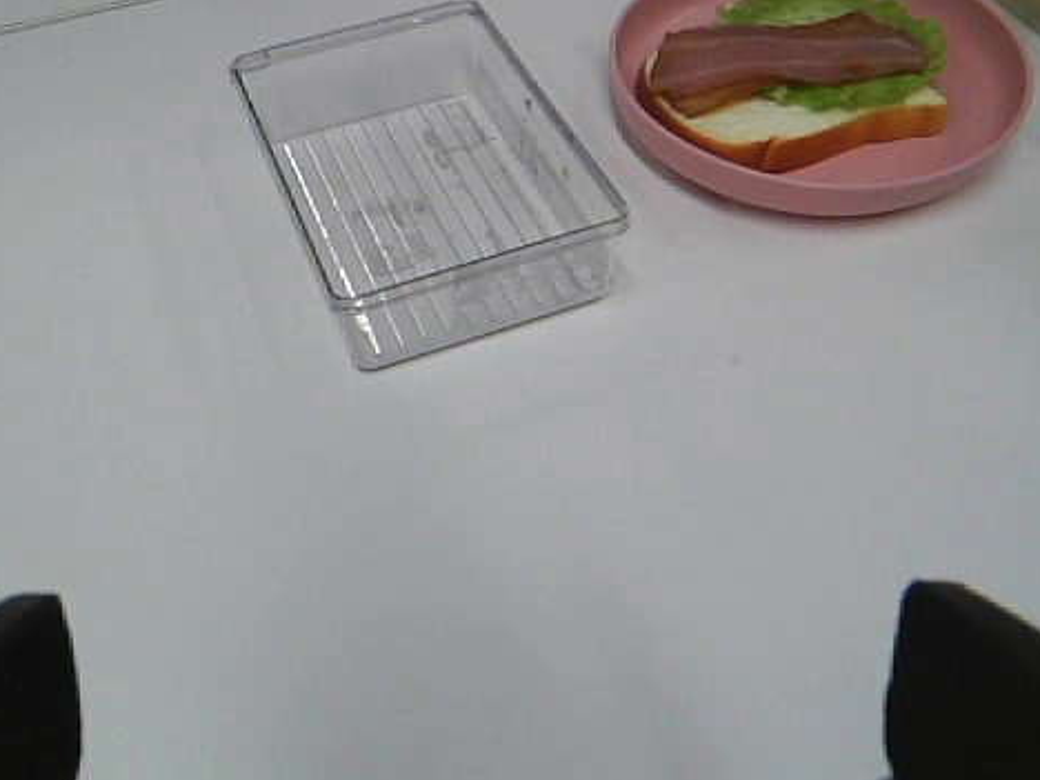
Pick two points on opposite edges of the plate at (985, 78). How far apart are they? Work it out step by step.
Actual span ≈ 20.6 cm
Edge pixels: (612, 81), (1032, 81)
Apparent span = 1032 − 612 = 420 px
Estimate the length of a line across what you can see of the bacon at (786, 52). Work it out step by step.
Actual span ≈ 13.4 cm
Edge pixels: (651, 67), (914, 39)
Apparent span = √((914 − 651)² + (67 − 39)²) = 264 px
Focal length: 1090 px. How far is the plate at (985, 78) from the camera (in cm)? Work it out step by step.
Distance from the camera = focal length × actual span ÷ apparent span = 1090 × 20.6 ÷ 420 = 53.5 cm
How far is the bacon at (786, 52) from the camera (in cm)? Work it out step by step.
Distance from the camera = focal length × actual span ÷ apparent span = 1090 × 13.4 ÷ 264 = 55.3 cm
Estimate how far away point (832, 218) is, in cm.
52.9
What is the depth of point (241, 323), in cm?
49.9
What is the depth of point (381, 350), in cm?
47.4
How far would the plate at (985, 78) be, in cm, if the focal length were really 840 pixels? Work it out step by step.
Distance from the camera = focal length × actual span ÷ apparent span = 840 × 20.6 ÷ 420 = 41.2 cm
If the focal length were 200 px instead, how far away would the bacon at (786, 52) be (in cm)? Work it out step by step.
Distance from the camera = focal length × actual span ÷ apparent span = 200 × 13.4 ÷ 264 = 10.2 cm
